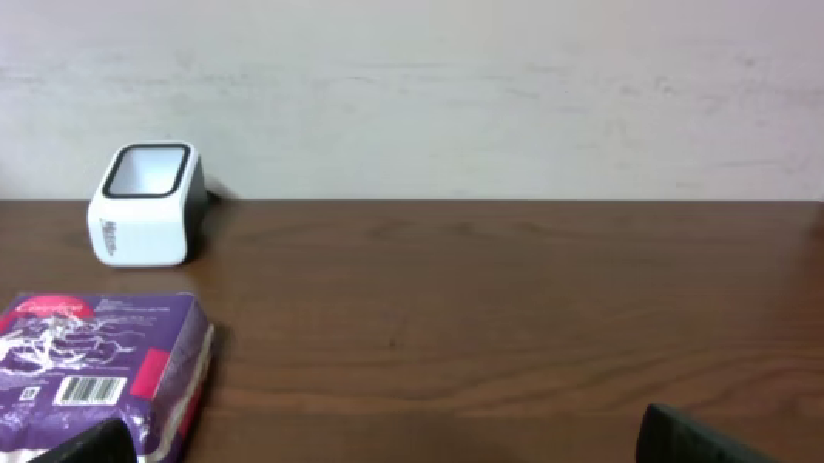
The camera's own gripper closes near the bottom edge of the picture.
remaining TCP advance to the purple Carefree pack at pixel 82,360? Approx. 15.6 cm.
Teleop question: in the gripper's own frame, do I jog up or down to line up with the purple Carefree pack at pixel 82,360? It's down.
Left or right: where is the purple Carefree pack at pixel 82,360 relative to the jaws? Easy: left.
